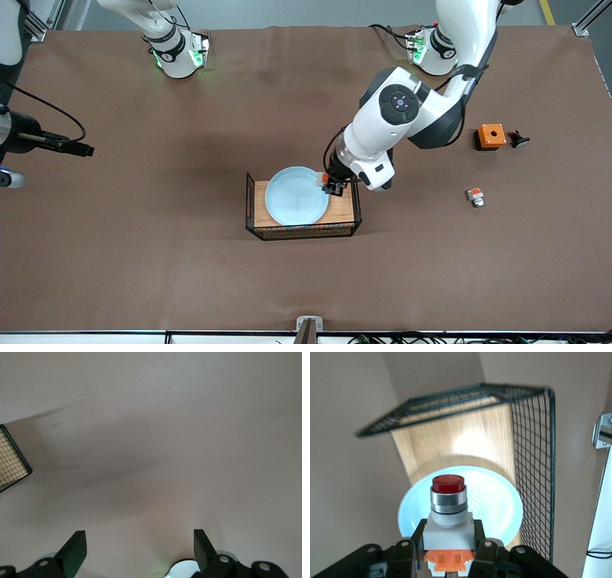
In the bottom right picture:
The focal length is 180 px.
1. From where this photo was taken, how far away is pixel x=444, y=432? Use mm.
Depth: 235 millimeters.
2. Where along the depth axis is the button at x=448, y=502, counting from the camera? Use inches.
About 4.9 inches from the camera.
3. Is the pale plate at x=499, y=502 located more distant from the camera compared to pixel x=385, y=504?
nope
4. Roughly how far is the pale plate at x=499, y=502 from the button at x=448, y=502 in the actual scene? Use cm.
I get 17.8 centimeters.
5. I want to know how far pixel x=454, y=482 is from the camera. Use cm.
I'd say 12.6 centimeters.
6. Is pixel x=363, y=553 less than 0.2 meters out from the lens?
yep
